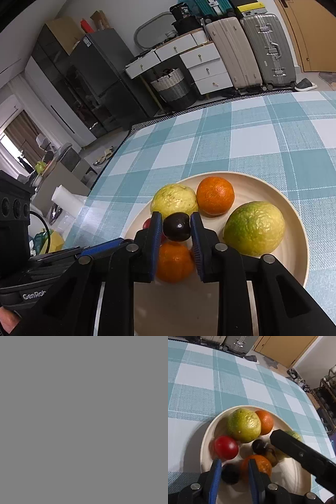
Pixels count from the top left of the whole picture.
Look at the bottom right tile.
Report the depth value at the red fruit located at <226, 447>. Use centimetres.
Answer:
14.9
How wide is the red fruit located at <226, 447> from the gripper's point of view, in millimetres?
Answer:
30
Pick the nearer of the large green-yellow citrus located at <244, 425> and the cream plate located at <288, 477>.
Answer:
large green-yellow citrus
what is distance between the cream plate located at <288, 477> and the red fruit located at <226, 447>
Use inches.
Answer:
5.1
